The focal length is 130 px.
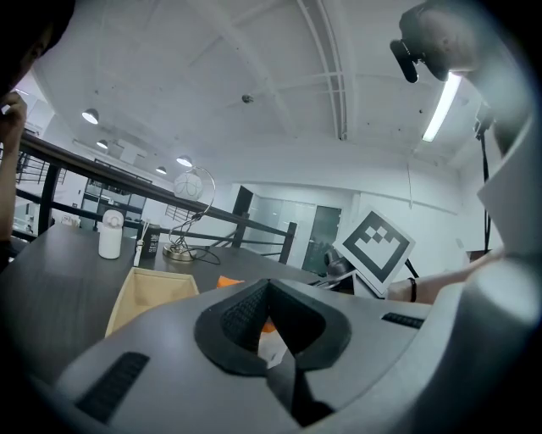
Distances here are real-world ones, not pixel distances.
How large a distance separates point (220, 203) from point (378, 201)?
4.31m

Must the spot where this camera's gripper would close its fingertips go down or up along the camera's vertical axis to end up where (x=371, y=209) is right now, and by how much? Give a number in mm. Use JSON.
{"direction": "up", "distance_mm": 62}

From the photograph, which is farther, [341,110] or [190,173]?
[341,110]

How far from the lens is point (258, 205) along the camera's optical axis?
15.583 feet

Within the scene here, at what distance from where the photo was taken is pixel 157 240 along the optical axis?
0.36 meters

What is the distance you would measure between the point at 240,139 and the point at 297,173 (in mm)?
2113

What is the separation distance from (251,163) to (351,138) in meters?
2.46

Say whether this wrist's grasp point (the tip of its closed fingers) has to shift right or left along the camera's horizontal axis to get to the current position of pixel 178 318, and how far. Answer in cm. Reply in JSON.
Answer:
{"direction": "left", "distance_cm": 5.4}

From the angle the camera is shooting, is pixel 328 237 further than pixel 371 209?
Yes

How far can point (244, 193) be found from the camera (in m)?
4.37

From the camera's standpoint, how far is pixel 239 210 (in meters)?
4.26

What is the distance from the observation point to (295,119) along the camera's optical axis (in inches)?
93.62

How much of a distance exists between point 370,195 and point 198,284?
2702mm

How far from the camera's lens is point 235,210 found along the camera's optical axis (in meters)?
4.13

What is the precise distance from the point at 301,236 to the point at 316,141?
268.5 centimetres

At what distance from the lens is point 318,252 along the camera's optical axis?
3580 mm

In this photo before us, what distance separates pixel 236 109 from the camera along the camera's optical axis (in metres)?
2.33

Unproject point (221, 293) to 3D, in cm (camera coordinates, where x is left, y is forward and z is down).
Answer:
(3.2, 7.6, 5.2)

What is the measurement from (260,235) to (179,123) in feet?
13.48

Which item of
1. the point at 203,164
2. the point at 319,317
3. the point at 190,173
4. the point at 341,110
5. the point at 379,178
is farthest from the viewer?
the point at 203,164

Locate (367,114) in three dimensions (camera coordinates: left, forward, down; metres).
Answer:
(-1.719, 1.549, -1.821)

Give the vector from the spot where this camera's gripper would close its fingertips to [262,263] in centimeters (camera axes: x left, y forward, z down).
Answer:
(5.4, 71.0, 24.9)

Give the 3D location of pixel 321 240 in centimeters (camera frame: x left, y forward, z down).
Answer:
(-154.9, 361.4, 67.6)

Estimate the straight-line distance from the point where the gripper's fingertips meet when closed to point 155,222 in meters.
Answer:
0.47

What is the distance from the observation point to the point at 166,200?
58.5 cm

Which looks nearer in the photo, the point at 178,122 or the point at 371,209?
the point at 371,209

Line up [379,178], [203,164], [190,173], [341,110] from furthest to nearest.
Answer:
[203,164], [379,178], [341,110], [190,173]
